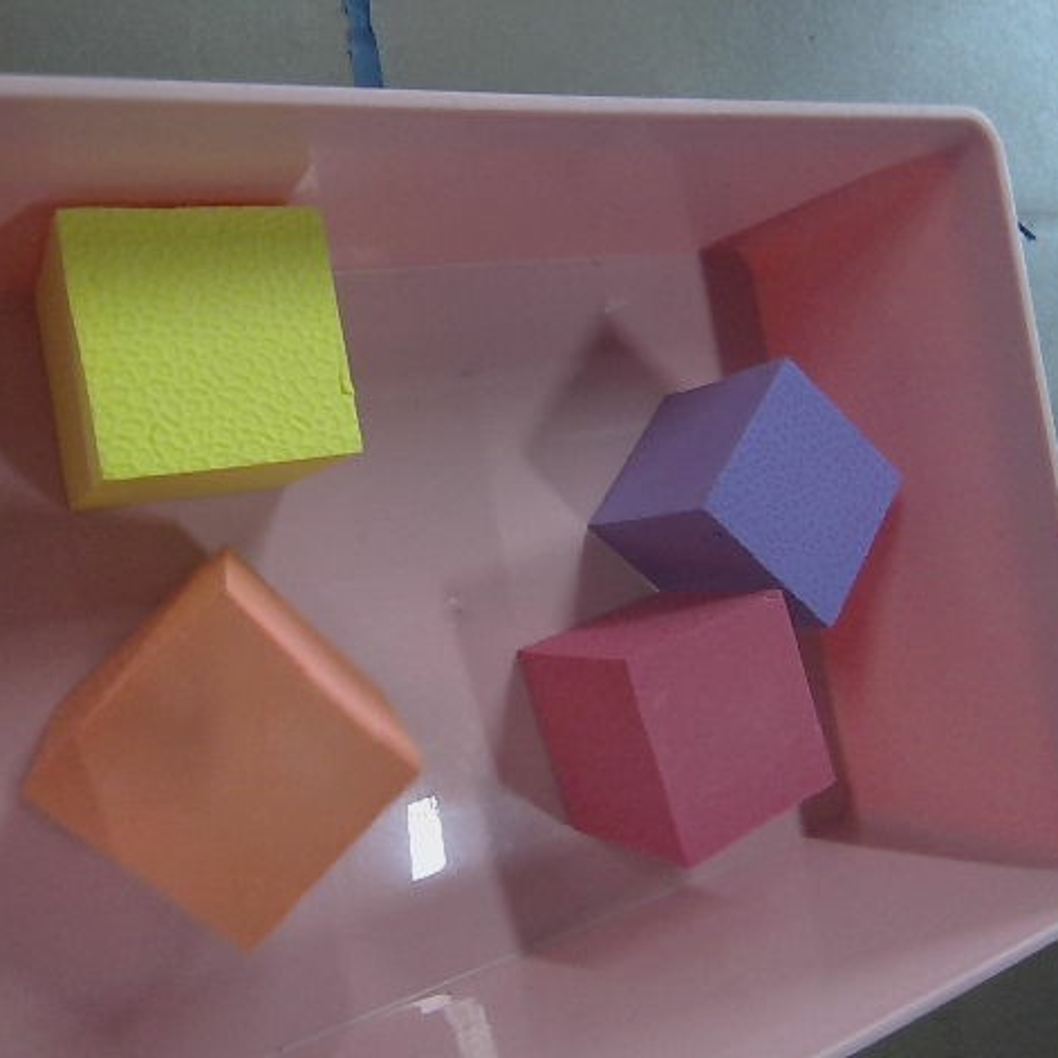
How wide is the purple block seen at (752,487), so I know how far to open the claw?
8.4 centimeters.

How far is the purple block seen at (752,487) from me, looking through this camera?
31.1 centimeters.

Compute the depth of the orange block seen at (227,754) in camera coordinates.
24.8 centimeters.

